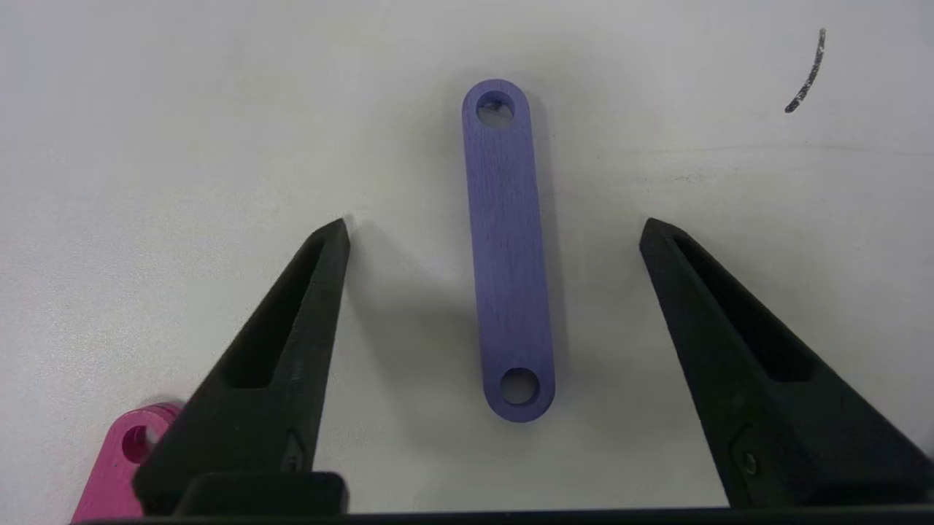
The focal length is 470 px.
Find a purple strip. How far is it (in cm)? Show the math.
Pixel: (511, 285)
Endpoints: (494, 79), (522, 421)
Size in the image = √((522 - 494)² + (421 - 79)²) = 343 px
Real size ≈ 8.8 cm
Distance from the camera = focal length · real size / size in the image = 470 · 8.8 / 343 = 12.1 cm
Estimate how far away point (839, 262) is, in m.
0.128
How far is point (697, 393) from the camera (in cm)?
9.4
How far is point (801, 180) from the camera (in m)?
0.130
